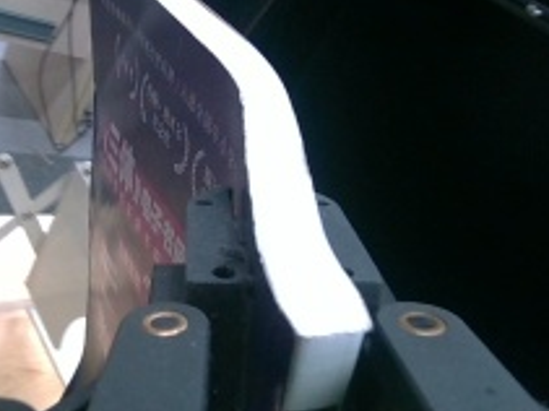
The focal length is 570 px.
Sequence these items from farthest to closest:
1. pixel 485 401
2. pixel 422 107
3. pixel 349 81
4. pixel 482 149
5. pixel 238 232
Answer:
pixel 349 81, pixel 422 107, pixel 482 149, pixel 238 232, pixel 485 401

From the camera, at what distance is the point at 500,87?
4.182 ft

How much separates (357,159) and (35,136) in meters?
1.075

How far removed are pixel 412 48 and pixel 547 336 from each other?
0.720 m

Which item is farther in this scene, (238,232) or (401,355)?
(238,232)

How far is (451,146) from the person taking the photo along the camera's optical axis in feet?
4.455

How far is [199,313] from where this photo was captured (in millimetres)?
73

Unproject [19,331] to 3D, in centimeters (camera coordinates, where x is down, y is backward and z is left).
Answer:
(10.6, -45.0, 21.4)

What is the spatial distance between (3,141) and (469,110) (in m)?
1.356

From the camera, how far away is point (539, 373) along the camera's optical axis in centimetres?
120.8

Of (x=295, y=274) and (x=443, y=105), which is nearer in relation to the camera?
(x=295, y=274)

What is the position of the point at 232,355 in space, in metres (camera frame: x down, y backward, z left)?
(0.022, -0.081, 0.006)

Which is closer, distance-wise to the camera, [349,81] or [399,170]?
[399,170]

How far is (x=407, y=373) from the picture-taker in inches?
2.58

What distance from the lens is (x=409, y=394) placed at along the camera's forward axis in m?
0.064

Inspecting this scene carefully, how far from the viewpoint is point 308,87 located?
167.2 cm

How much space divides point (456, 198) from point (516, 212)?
5.32 inches

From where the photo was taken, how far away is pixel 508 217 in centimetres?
126.1

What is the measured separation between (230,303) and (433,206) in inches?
53.63

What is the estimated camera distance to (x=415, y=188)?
142.5 centimetres

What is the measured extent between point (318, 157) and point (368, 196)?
0.673 ft

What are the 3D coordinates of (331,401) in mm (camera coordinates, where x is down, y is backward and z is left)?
(26, -75, -7)

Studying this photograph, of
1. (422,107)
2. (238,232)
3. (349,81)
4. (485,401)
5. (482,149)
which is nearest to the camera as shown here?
(485,401)
